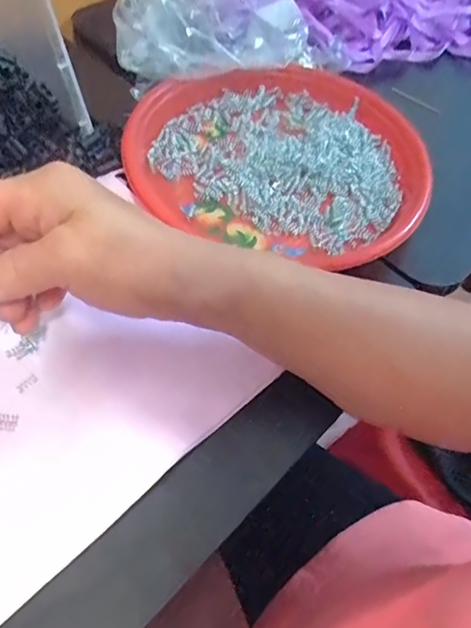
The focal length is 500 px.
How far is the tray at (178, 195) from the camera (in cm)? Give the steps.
Edge pixels: (127, 117), (431, 199)
Real span ≈ 25.7 cm
Span in pixels = √((431 - 127)² + (199 - 117)²) = 315 px
Depth = focal length × real span / span in pixels = 500 × 25.7 / 315 = 40.8 cm
